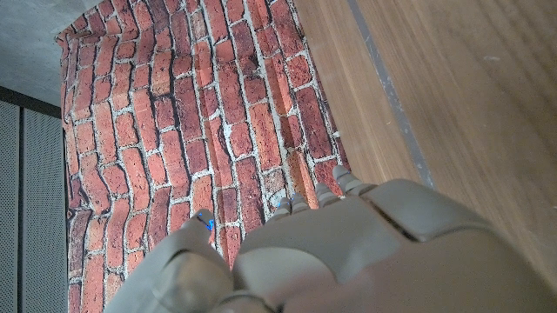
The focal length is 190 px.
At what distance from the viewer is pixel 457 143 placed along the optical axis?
0.509 feet

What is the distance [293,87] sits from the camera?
54.2cm

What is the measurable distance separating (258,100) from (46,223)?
4.493 ft

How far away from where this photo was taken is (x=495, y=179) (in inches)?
5.24

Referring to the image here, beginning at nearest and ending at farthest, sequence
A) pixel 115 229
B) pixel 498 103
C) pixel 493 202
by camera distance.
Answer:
pixel 498 103 < pixel 493 202 < pixel 115 229

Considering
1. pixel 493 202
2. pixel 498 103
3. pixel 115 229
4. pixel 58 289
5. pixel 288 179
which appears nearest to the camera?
pixel 498 103

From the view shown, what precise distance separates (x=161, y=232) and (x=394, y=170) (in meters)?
0.551

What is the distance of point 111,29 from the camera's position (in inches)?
29.06

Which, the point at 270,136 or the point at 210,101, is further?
the point at 210,101

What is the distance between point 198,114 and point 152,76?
7.91 inches

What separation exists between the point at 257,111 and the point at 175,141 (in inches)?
9.93

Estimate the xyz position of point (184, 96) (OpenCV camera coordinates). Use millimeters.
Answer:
(-269, -180, 578)

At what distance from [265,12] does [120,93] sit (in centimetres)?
50.9

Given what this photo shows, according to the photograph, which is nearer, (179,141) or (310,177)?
(310,177)

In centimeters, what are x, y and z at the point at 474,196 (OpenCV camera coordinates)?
(15.8, 2.5, 15.3)

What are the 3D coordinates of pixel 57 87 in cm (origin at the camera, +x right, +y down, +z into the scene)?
(-123.8, -39.1, 110.9)

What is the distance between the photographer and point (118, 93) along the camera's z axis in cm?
60.2

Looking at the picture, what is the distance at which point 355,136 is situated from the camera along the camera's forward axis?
14.94 inches

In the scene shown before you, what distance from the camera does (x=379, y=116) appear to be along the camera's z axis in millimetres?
264

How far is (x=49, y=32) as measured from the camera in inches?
33.15

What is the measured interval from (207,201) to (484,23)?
53.5 cm

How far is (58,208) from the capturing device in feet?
3.638

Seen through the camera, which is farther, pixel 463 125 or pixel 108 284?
pixel 108 284
